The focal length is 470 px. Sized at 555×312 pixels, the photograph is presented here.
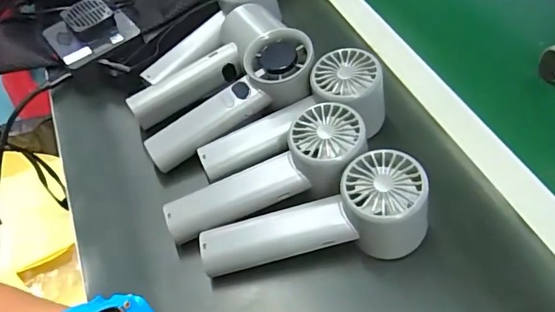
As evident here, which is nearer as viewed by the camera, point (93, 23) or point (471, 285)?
point (471, 285)

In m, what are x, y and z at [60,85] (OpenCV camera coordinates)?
(-0.214, -0.069, 0.465)

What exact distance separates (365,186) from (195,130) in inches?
6.12

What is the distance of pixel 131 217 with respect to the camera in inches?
14.79

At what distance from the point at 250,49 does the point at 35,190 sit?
1.962 ft

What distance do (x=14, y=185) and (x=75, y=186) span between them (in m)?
0.50

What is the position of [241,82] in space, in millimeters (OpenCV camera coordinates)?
(-31, -62, 401)

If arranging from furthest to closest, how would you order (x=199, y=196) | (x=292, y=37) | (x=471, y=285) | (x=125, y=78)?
(x=125, y=78)
(x=292, y=37)
(x=199, y=196)
(x=471, y=285)

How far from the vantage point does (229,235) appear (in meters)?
0.33

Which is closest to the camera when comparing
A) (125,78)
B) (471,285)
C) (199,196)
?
(471,285)

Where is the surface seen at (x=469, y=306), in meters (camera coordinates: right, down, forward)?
(0.126, 0.099, 0.312)

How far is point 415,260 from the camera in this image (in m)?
0.33

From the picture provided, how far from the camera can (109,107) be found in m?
0.46

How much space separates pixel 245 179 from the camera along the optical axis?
35.4 cm

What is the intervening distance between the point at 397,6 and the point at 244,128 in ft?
1.62

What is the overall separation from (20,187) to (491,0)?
0.84 m

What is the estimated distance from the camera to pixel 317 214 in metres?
0.33

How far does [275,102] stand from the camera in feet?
1.28

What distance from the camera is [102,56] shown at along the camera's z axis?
45.5 centimetres

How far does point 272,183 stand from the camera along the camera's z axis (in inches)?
13.74

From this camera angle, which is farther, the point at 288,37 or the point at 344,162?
the point at 288,37

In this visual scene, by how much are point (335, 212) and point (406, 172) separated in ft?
0.18

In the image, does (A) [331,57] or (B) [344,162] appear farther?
(A) [331,57]
